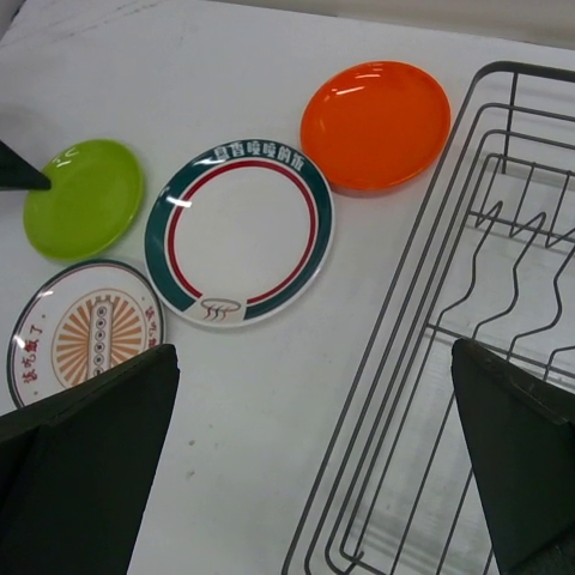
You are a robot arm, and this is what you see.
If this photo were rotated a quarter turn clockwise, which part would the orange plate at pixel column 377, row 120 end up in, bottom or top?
Bottom.
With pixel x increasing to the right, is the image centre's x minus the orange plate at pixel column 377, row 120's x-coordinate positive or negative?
Negative.
